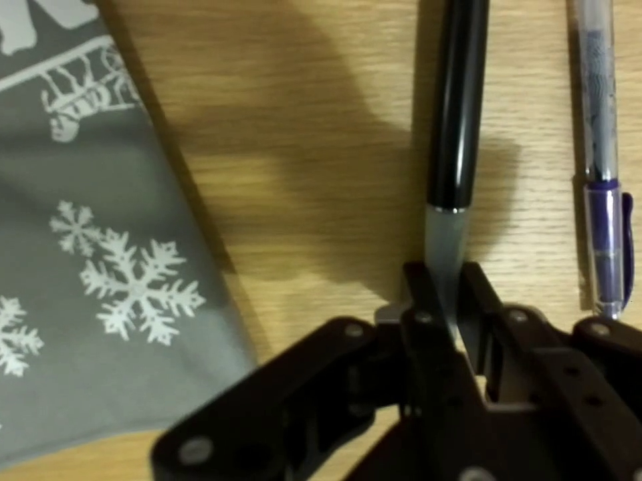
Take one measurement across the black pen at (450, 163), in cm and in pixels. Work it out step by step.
Real size ~ 1.3 cm
Edges: (429, 162), (475, 166)
Apparent size = sqrt((475 - 429)**2 + (166 - 162)**2) = 46 px
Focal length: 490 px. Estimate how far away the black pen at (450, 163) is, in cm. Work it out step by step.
Distance = focal length * real size / apparent size = 490 * 1.3 / 46 = 13.8 cm
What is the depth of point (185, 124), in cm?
14.7
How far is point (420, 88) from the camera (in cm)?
14.8
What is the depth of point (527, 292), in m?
0.18
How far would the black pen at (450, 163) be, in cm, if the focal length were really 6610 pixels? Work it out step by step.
Distance = focal length * real size / apparent size = 6610 * 1.3 / 46 = 186.8 cm
